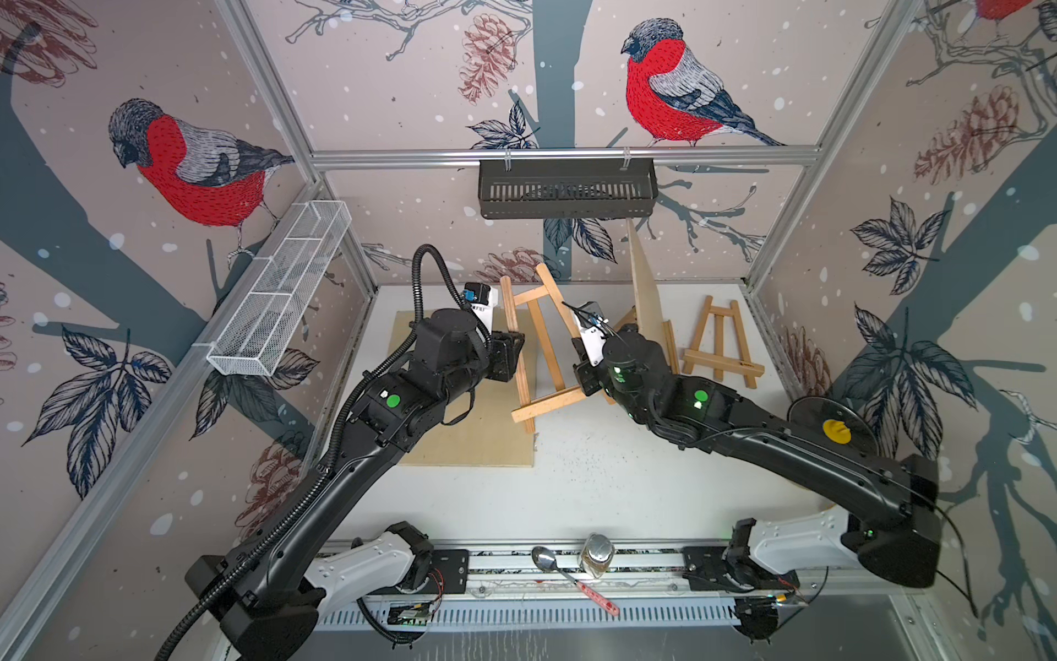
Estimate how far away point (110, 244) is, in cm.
53.8
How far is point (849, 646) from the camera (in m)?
0.68
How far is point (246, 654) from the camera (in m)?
0.36
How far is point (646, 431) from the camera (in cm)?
92.4
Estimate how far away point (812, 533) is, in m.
0.53
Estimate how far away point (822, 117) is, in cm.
88.9
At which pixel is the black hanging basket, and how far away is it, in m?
(515, 189), 1.078 m
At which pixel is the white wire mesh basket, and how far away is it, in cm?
(250, 345), 70.6 cm
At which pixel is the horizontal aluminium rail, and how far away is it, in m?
(626, 160), 0.916 m
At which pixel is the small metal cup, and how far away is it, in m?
(597, 554), 0.670 m
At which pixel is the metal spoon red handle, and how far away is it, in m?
(544, 559), 0.752 m
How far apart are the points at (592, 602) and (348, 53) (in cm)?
113.9
